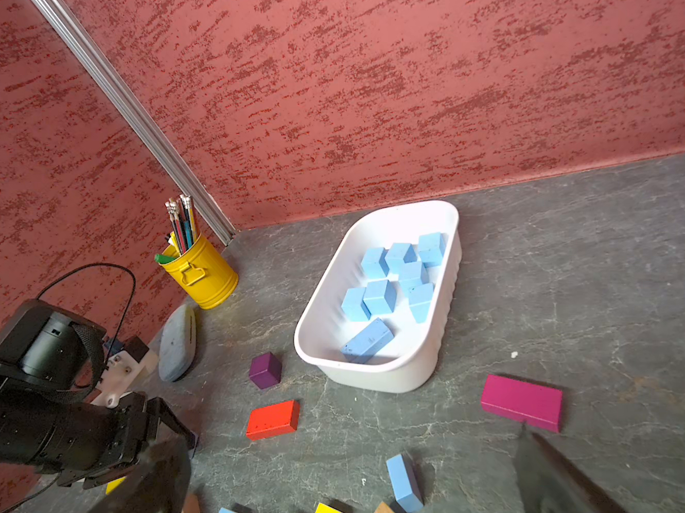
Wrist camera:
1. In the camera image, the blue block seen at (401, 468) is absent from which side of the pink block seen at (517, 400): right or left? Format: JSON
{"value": "right"}
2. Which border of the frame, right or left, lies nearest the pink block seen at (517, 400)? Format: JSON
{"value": "right"}
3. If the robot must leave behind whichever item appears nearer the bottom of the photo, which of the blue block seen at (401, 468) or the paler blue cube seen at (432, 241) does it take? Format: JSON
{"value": "the paler blue cube"}
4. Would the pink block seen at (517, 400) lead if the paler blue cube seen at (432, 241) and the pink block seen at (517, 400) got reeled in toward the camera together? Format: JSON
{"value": "yes"}
